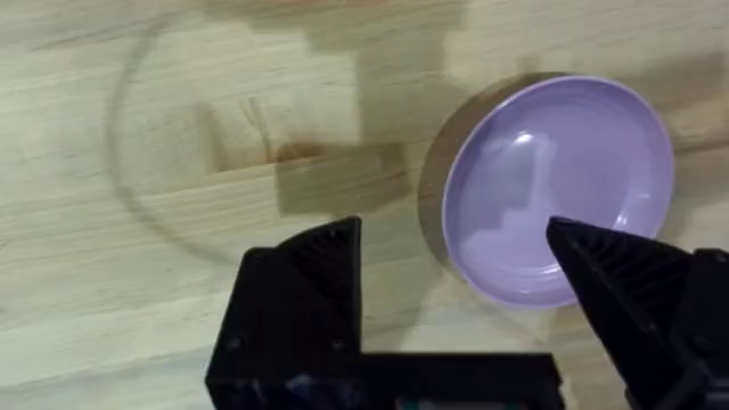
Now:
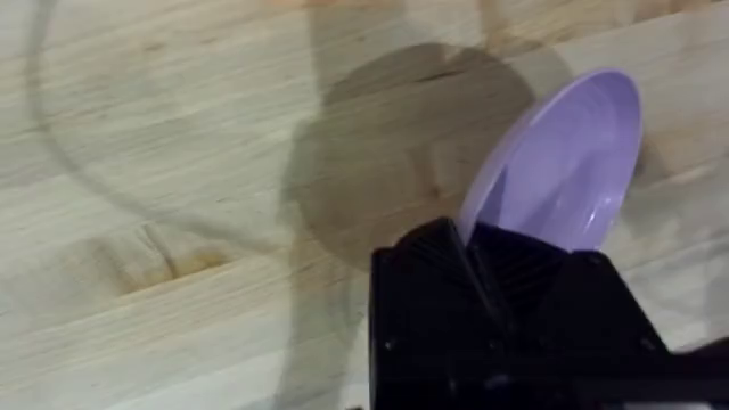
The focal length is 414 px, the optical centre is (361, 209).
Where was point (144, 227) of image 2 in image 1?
[250, 100]
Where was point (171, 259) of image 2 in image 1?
[269, 140]
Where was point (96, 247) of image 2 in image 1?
[201, 114]
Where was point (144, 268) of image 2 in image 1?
[242, 145]
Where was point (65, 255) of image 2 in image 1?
[172, 118]
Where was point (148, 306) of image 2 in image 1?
[238, 190]
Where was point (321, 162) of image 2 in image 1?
[433, 55]
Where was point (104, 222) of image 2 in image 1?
[214, 88]
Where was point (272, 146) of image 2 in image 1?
[387, 30]
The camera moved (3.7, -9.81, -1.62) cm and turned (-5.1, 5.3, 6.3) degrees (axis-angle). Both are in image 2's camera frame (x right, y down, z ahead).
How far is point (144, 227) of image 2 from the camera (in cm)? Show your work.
Match in image 1: (250, 100)
Lens distortion: small
Corrected for the turn = (250, 100) rotated by (5.1, -5.3, -6.3) degrees = (190, 71)
Shift in y = 71 - 227 = -156 px
Pixels from centre = 71 - 209 = -138 px
Depth = (focal length · move down - pixels from centre · move ahead) / shift = (414 · (-9.81) - (-138) · (-1.62)) / (-156) = (-4061.34 - 223.56) / (-156) = -4284.9 / (-156) = 27.5 cm
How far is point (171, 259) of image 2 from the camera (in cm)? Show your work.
Match in image 1: (269, 140)
Lens distortion: small
Corrected for the turn = (269, 140) rotated by (5.1, -5.3, -6.3) degrees = (216, 112)
Shift in y = 112 - 259 = -147 px
Pixels from centre = 112 - 209 = -97 px
Depth = (focal length · move down - pixels from centre · move ahead) / shift = (414 · (-9.81) - (-97) · (-1.62)) / (-147) = (-4061.34 - 157.14) / (-147) = -4218.48 / (-147) = 28.7 cm
